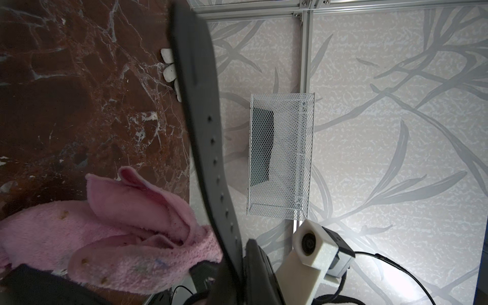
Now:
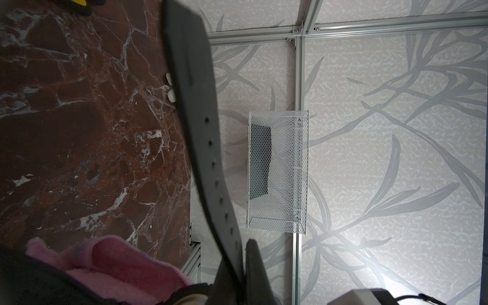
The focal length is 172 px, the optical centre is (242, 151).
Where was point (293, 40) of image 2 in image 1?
[300, 14]
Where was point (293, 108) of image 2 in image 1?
[297, 91]
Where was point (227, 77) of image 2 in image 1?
[227, 57]
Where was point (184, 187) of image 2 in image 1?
[183, 173]
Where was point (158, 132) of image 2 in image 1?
[154, 114]
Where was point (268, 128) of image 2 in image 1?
[271, 112]
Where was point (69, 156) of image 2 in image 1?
[51, 138]
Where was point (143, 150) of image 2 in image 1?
[138, 133]
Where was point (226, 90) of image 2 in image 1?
[226, 71]
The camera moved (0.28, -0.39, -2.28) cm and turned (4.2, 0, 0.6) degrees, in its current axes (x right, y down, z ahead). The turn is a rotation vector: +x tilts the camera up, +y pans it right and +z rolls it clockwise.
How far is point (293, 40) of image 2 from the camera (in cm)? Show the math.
Same point in image 1: (300, 14)
Lens distortion: small, but non-square pixels can throw off triangulation
Depth ≈ 60.4 cm
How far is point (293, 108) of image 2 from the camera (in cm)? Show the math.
Same point in image 1: (297, 91)
Lens distortion: small
Without the rotation = (297, 91) rotated by (-4.2, 0, -0.6) degrees = (295, 104)
Disparity in y = 104 - 108 = -4 px, too small to triangulate
Depth ≈ 61.8 cm
